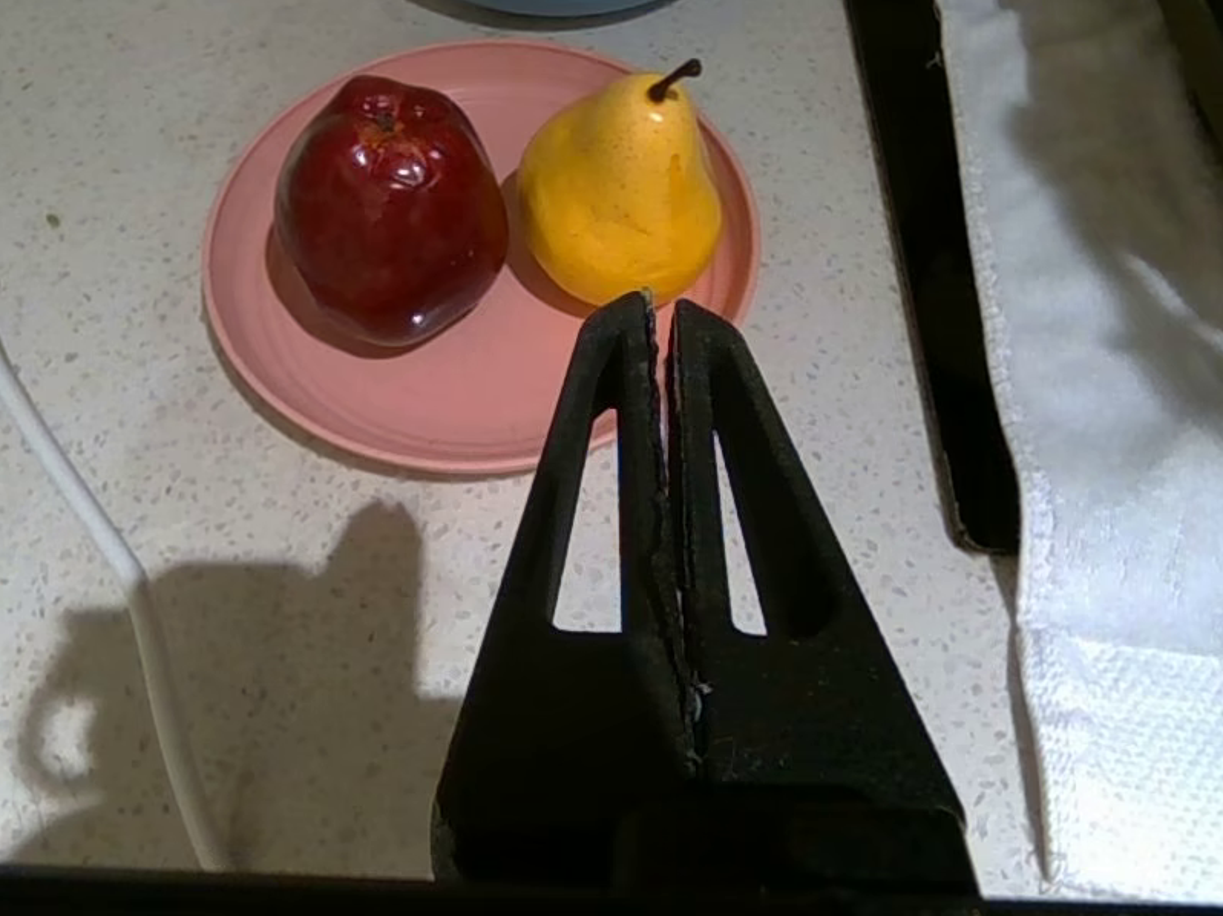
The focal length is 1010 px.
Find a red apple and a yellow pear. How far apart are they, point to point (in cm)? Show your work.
Red apple: at (391, 213), depth ~ 29.8 cm
Yellow pear: at (624, 198), depth ~ 31.6 cm
Difference across the image ~ 7.1 cm
Depth difference = 31.6 - 29.8 = 1.8 cm
Straight-line distance = sqrt(difference across the image**2 + depth difference**2) = sqrt(7.1**2 + 1.8**2) = 7.3 cm
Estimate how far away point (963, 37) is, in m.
0.452
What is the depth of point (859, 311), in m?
0.377
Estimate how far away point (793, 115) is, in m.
0.436
